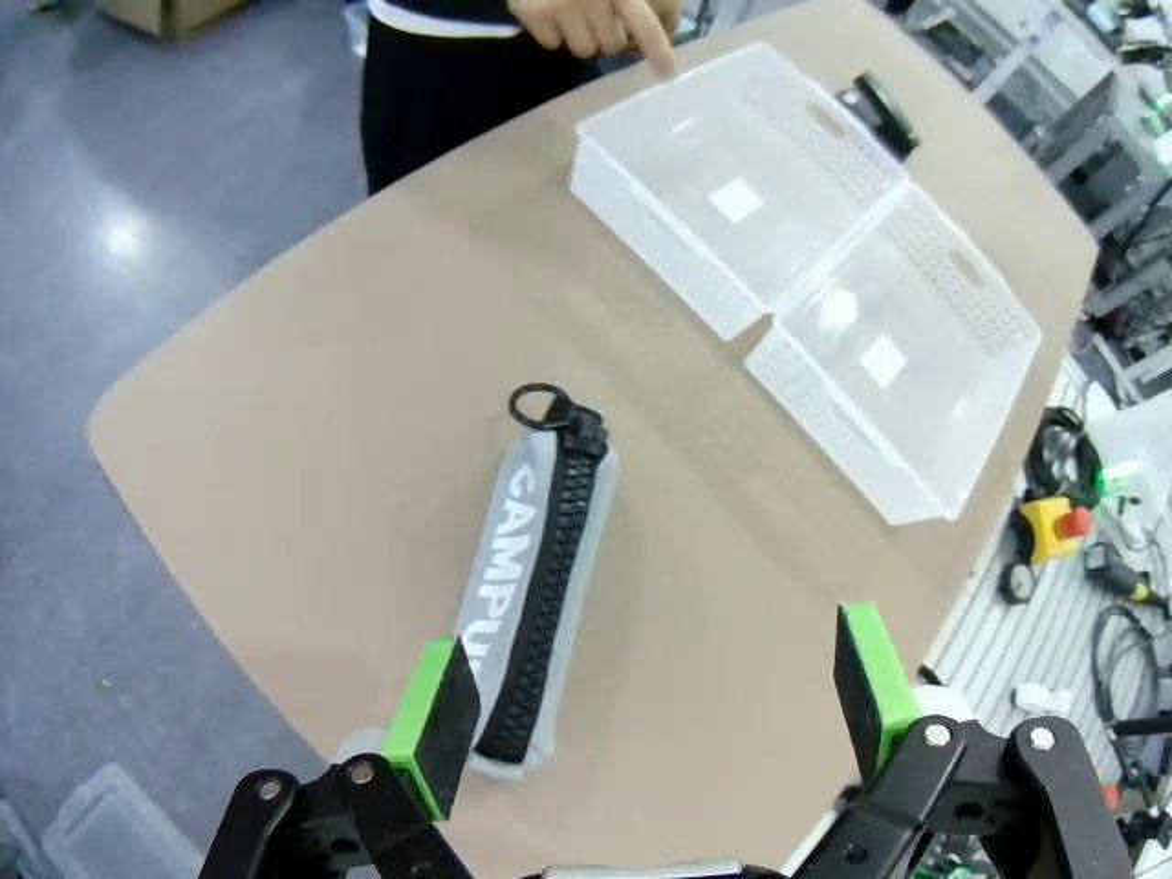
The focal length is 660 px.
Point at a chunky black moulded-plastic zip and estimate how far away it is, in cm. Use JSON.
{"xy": [579, 429], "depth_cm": 39.0}
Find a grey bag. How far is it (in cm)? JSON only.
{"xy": [559, 471], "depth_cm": 37.2}
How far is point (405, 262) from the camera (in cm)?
48.5
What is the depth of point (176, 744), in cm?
105.2
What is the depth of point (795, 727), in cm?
45.3
